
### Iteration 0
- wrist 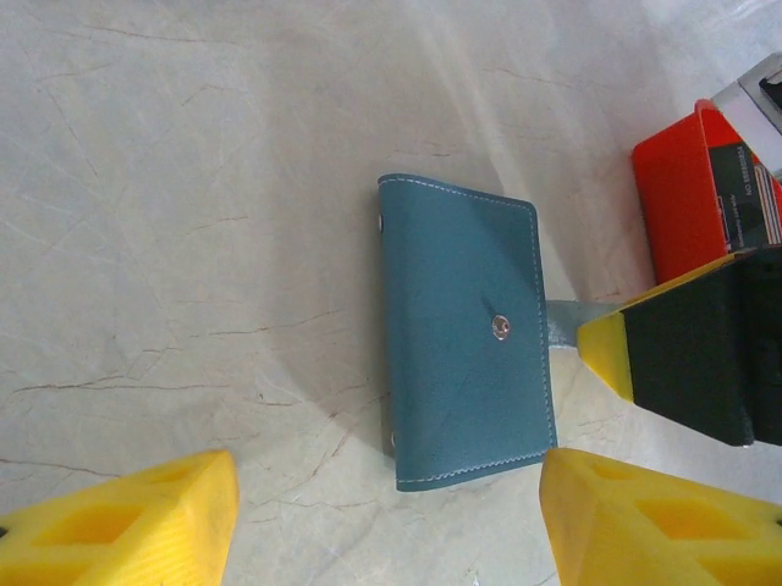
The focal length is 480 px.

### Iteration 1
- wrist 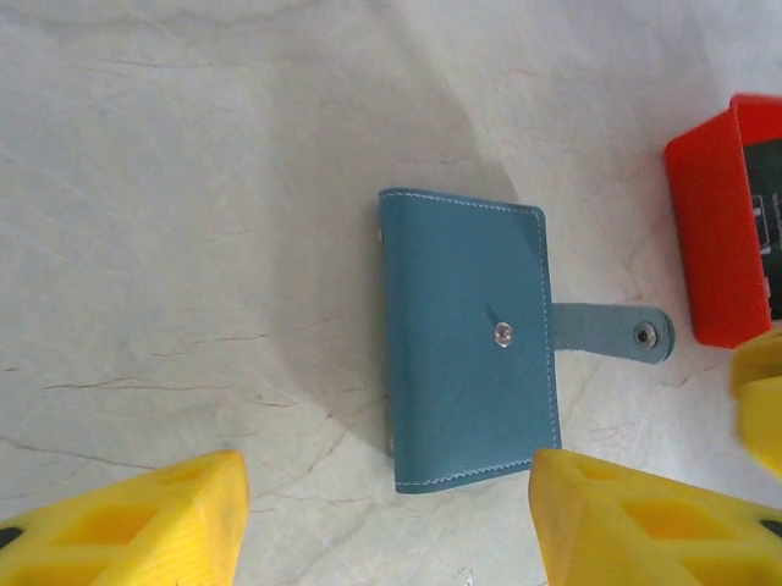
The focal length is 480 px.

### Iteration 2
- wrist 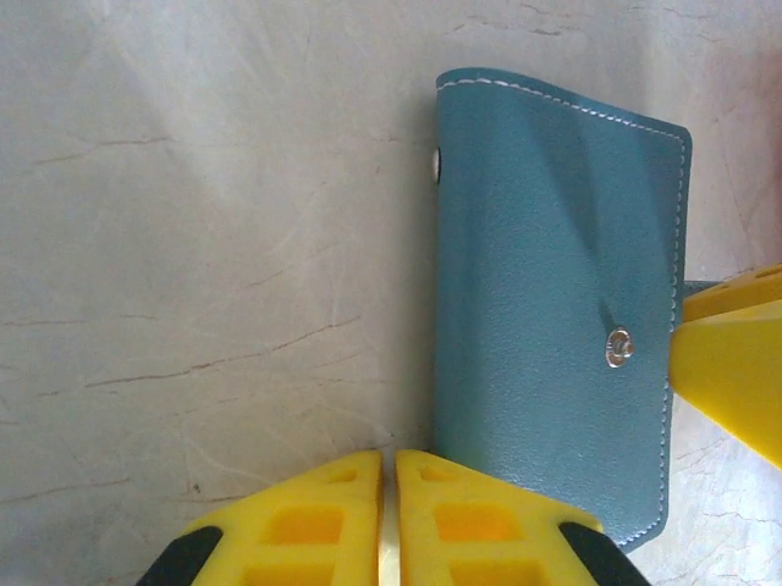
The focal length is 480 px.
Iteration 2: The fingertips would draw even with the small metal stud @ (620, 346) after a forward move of 2.4 cm.
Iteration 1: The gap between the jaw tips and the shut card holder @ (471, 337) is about 9.1 cm.
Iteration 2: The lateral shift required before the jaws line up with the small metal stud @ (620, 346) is 5.3 cm to the right.
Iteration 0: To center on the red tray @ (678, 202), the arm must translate right.
